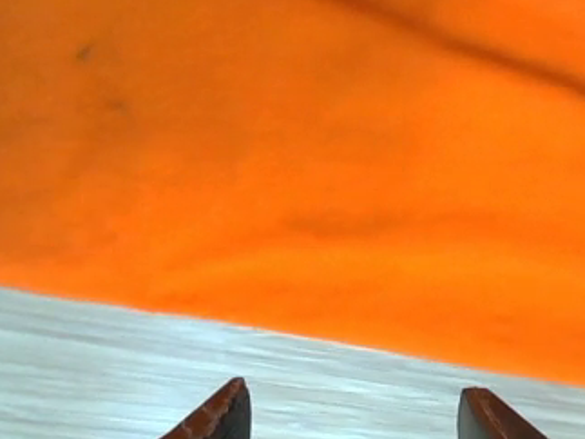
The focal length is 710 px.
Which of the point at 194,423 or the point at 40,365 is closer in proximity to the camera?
the point at 194,423

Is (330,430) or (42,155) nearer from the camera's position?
(42,155)

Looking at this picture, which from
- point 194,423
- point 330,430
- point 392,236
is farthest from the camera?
point 330,430

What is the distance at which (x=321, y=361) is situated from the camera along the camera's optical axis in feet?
0.750

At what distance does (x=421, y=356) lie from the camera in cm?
23.1

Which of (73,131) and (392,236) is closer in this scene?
(73,131)

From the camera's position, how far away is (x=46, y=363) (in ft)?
0.718

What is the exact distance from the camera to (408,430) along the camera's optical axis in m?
0.245

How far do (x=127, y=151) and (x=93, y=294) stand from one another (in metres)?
0.044

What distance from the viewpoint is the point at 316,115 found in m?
0.193

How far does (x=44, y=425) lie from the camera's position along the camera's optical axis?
0.748 ft

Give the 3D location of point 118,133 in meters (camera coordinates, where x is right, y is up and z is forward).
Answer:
(-0.044, 0.021, 0.191)

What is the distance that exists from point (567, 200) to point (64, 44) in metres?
0.144

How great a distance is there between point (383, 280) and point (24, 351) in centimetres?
10.9

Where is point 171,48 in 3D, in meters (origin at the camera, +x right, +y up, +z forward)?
(-0.029, 0.041, 0.183)

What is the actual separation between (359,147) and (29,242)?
3.65 inches

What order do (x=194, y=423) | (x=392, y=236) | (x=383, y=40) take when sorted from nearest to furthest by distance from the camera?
(x=194, y=423), (x=383, y=40), (x=392, y=236)

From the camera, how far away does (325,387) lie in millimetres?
233

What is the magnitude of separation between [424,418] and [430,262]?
0.064 meters

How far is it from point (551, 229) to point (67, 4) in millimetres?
146

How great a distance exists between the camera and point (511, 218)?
8.34 inches

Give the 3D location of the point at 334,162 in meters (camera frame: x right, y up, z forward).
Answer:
(0.012, 0.015, 0.199)

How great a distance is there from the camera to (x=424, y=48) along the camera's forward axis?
7.42 inches
